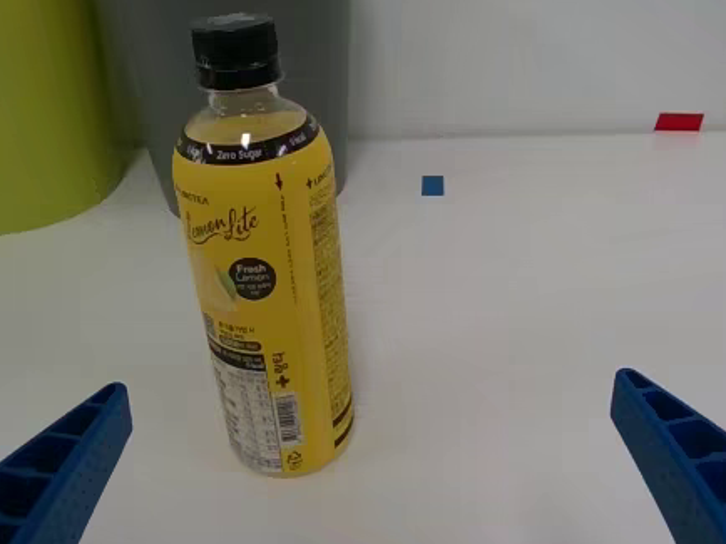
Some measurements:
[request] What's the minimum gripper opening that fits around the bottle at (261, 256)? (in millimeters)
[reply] Roughly 59 millimeters
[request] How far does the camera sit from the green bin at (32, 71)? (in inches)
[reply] Roughly 18.8 inches
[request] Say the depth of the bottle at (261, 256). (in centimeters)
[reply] Roughly 24.5 centimeters
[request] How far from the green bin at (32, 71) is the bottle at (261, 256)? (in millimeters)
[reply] Roughly 332 millimeters
